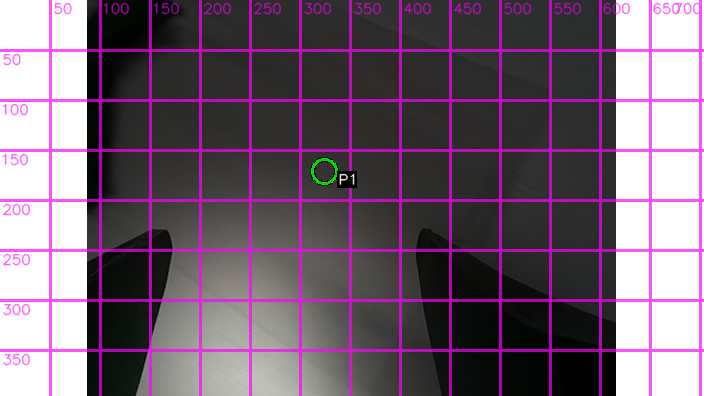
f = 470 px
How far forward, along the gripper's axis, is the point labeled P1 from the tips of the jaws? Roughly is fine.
approx. 10 cm

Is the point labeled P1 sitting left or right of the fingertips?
right

